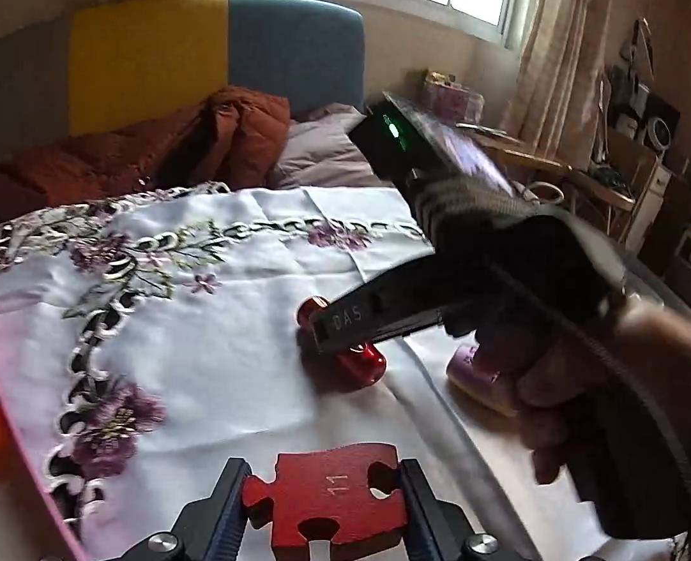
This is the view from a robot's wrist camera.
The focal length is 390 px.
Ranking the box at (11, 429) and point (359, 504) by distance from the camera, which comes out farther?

box at (11, 429)

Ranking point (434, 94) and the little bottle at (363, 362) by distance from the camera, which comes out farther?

point (434, 94)

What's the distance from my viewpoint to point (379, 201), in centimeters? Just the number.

50.4

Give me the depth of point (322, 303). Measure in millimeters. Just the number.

265

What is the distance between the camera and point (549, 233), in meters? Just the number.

0.110

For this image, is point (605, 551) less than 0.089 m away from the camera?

no

